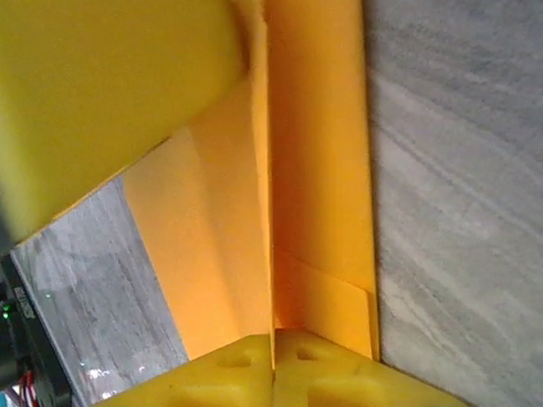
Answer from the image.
Ignoring sideways offset, the orange-yellow paper at (250,204) is ahead of the fingertips along the tool axis by 16 mm.
Aiming the tool tip at the orange-yellow paper at (250,204) without moving forward requires 4 mm left and 24 mm up.
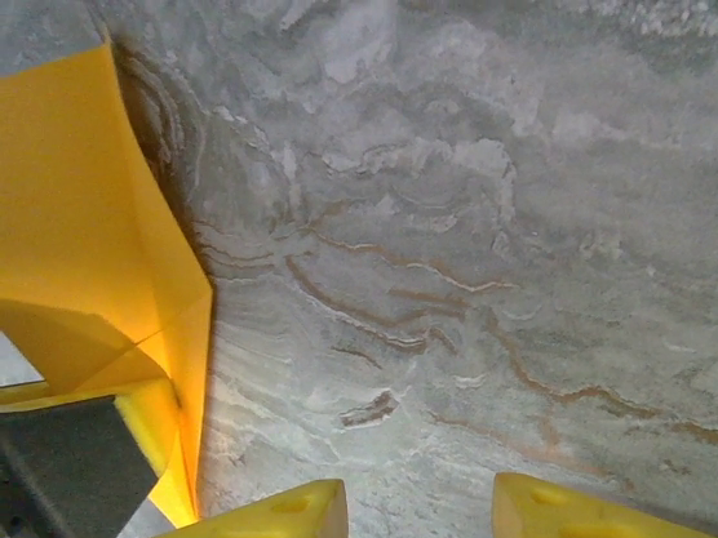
Ignoring sideways offset, the orange-yellow paper at (107,293) is ahead of the fingertips along the tool axis by 105 mm.
